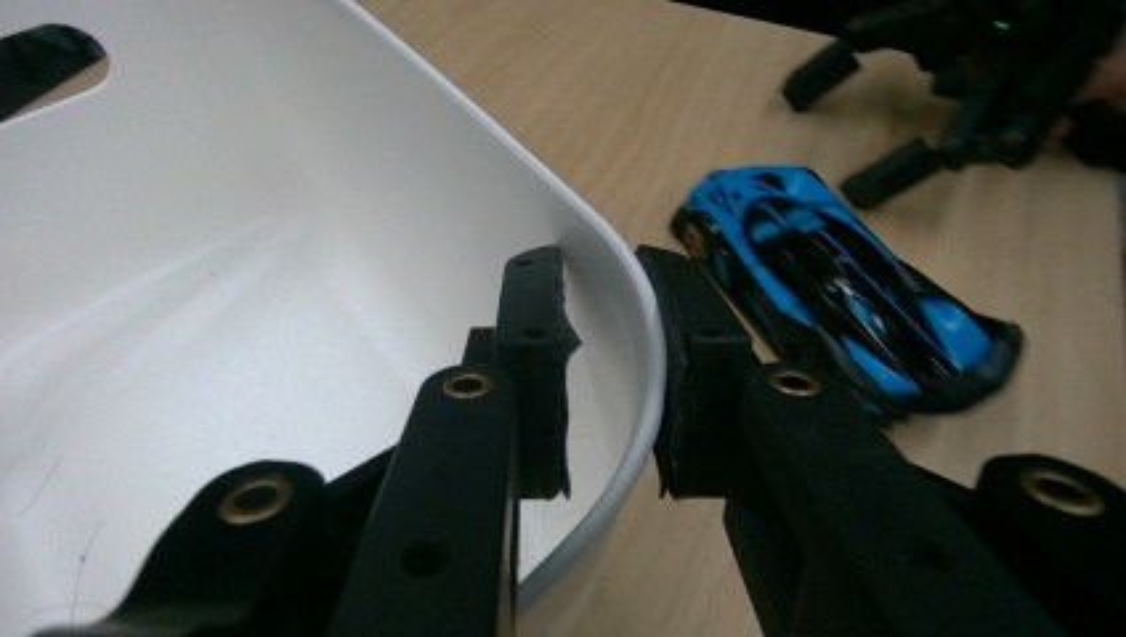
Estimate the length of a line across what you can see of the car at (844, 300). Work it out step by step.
Actual size ≈ 14.0 cm
Endpoints: (696, 189), (976, 400)
Size in the image = √((976 − 696)² + (400 − 189)²) = 351 px
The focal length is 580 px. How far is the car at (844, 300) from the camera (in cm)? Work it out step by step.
Depth = focal length × actual size / size in the image = 580 × 14.0 / 351 = 23.1 cm
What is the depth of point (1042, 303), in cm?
25.6
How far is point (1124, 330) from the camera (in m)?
0.248
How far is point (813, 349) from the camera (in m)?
0.221
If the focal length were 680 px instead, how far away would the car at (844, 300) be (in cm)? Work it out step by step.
Depth = focal length × actual size / size in the image = 680 × 14.0 / 351 = 27.1 cm
